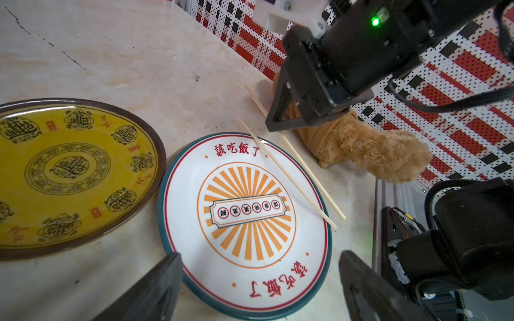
So is the white sunburst plate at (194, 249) left of the fingers, or right of them? -> To center on the white sunburst plate, the arm must translate left.
What depth would a depth sensor at the camera report for the white sunburst plate? -> The camera's distance to the white sunburst plate comes out to 16.1 centimetres.
